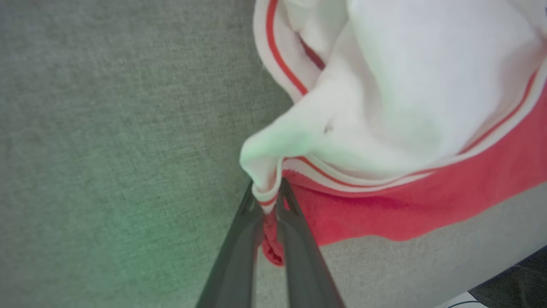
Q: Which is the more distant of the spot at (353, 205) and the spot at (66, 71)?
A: Of the spot at (353, 205) and the spot at (66, 71), the one farther from the camera is the spot at (353, 205).
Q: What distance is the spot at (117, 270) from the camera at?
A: In this image, the depth of the spot at (117, 270) is roughly 89 mm.
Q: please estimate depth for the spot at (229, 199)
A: The z-distance from the camera to the spot at (229, 199) is 89 mm.
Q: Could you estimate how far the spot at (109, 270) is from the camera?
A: Seen from the camera, the spot at (109, 270) lies at a depth of 88 mm.
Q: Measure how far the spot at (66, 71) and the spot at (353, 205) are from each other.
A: The estimated distance from the spot at (353, 205) to the spot at (66, 71) is 126 mm.
